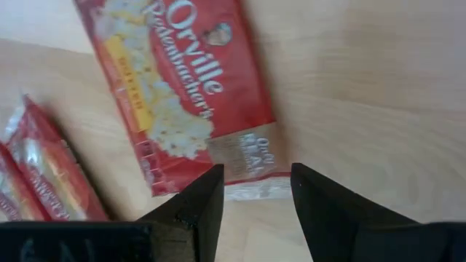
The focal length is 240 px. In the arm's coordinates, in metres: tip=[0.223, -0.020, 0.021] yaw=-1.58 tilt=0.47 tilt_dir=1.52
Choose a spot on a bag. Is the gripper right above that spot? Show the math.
Bag: pixel (175, 94)
Where the gripper would land: (269, 158)
Error right in the picture: about -0.058 m
Error up in the picture: about 0.028 m
Picture right, in the arm's axes = (cos(yaw), sin(yaw)) = (cos(-1.58), sin(-1.58)) = (-0.009, -1.000)
Picture up, in the arm's axes = (-sin(yaw), cos(yaw)) = (1.000, -0.009)
Move = error right * picture right + error up * picture up = -0.058 * (-0.009, -1.000) + 0.028 * (1.000, -0.009) = (0.029, 0.058) m
Goal = tip + move = (0.223, -0.020) + (0.029, 0.058) = (0.252, 0.038) m
Distance to move = sqrt(0.029^2 + 0.058^2) = 0.065 m
Lined up (within 0.02 m)? 0.065 >= 0.02, so no
